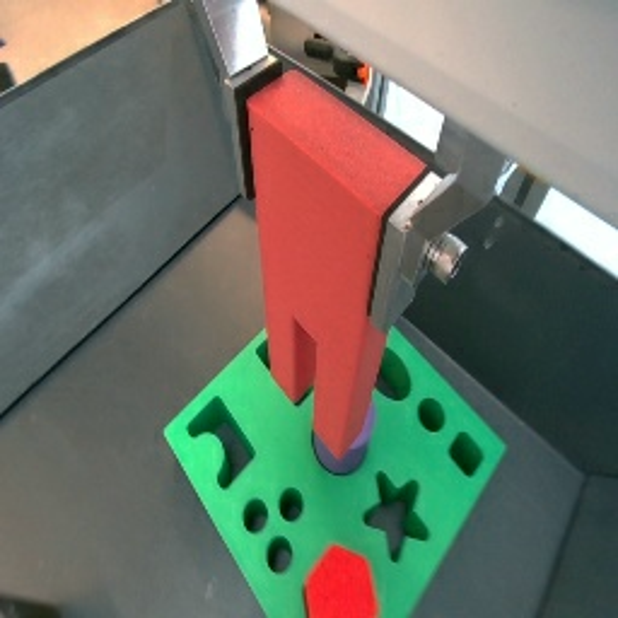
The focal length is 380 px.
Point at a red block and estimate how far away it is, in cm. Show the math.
Pixel: (339, 585)
Edges: (307, 581), (370, 581)
Size in the image = 370 - 307 = 63 px
Actual size ~ 4.3 cm
Depth = focal length * actual size / size in the image = 380 * 4.3 / 63 = 25.9 cm
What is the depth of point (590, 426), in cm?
36.4
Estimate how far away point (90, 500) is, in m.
0.375
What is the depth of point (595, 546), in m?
0.340
